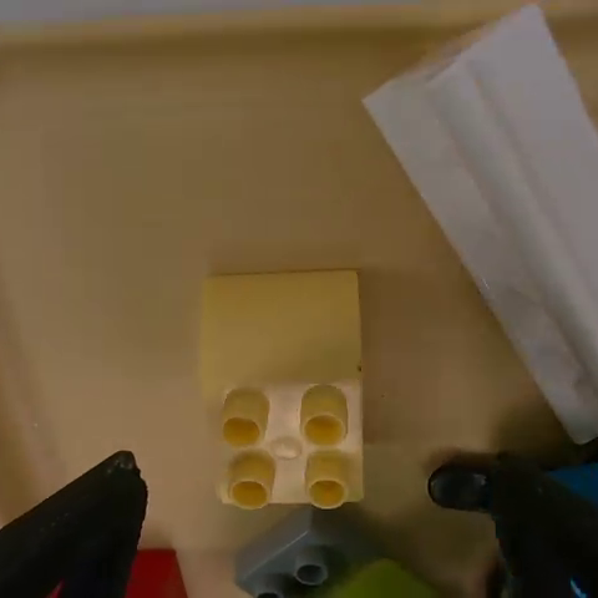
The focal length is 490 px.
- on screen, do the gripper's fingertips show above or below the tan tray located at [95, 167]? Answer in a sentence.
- In the shot, the gripper's fingertips are below the tan tray located at [95, 167].
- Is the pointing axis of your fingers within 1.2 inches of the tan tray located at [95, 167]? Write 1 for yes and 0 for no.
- 0
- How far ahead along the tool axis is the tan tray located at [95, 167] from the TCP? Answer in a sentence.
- Ignoring sideways offset, the tan tray located at [95, 167] is ahead of the fingertips along the gripper's axis by 3.2 centimetres.
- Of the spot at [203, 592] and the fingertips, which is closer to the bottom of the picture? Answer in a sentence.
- The spot at [203, 592] is closer to the bottom edge than the fingertips.
